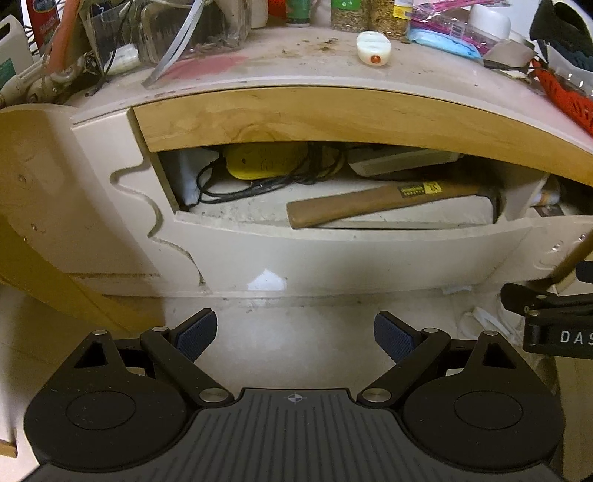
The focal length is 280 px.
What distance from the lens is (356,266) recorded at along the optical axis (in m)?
0.340

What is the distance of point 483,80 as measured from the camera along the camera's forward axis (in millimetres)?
209

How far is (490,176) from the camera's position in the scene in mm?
329

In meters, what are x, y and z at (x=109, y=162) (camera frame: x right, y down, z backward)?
(-0.173, -0.082, -0.204)

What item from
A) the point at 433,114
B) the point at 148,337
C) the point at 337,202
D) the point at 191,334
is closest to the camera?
the point at 148,337

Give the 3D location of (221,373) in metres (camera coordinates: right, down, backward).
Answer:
(-0.115, 0.192, -0.388)

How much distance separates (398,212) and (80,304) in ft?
1.290

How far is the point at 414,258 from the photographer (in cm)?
32.5

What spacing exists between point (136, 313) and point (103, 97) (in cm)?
30.8

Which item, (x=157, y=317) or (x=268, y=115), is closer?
(x=268, y=115)

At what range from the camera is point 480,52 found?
28.0 cm

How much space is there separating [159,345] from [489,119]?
27.0cm

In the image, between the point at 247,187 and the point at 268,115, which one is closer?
the point at 268,115

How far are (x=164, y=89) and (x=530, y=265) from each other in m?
0.557

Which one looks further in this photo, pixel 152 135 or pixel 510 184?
pixel 510 184

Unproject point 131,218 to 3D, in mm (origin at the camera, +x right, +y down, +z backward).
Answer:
(-184, -36, -269)

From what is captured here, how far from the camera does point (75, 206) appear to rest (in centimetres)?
27.1

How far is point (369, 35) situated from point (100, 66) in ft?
0.941

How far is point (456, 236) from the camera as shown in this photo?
293 millimetres

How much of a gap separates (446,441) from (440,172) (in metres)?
0.364

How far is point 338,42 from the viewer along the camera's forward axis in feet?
0.789

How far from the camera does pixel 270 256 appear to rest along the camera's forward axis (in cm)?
32.3

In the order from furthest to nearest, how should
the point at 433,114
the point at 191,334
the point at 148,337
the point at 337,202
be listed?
the point at 337,202 → the point at 433,114 → the point at 191,334 → the point at 148,337
